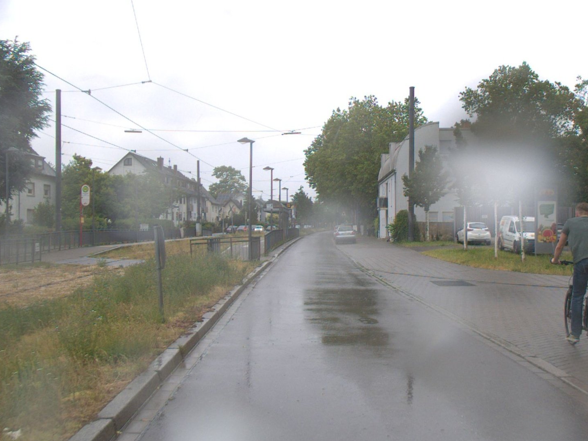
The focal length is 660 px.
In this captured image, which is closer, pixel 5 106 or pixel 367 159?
pixel 5 106

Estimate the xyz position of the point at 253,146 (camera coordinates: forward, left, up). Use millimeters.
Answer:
(25786, 1574, 2762)

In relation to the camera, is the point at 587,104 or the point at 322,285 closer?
the point at 322,285

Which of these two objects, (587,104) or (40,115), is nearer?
(40,115)

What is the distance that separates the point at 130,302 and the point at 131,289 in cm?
26

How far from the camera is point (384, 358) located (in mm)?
7425

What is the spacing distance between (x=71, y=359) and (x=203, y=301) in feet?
15.5

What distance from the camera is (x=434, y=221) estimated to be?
49.4 m

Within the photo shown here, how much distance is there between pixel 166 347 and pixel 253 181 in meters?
18.5

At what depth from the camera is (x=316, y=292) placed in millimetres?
14787

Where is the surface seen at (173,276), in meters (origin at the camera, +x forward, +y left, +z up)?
(11.70, 2.12, -0.94)

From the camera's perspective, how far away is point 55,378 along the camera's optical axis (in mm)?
5969

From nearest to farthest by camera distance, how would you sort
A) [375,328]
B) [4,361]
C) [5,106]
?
[4,361], [375,328], [5,106]

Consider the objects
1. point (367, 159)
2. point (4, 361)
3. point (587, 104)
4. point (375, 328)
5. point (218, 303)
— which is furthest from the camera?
point (367, 159)

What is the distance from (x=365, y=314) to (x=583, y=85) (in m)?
42.7

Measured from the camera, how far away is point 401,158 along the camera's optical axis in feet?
175

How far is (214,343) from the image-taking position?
333 inches

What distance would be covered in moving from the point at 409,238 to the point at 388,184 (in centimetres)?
1506

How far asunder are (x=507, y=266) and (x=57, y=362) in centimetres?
1745

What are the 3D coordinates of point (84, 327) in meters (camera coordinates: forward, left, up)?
(8.41, 2.63, -1.28)

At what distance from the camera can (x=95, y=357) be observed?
6.97 m

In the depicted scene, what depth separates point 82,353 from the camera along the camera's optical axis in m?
7.10

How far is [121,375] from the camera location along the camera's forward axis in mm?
6135
